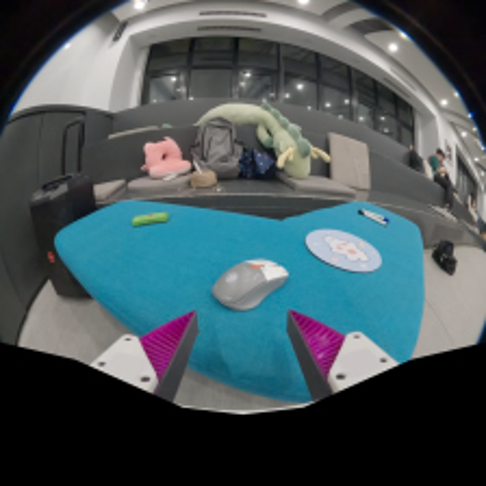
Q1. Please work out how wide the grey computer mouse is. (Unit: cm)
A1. I'd estimate 6.3 centimetres.

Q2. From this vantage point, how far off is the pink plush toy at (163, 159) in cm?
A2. The camera is 115.7 centimetres from the pink plush toy at (163, 159).

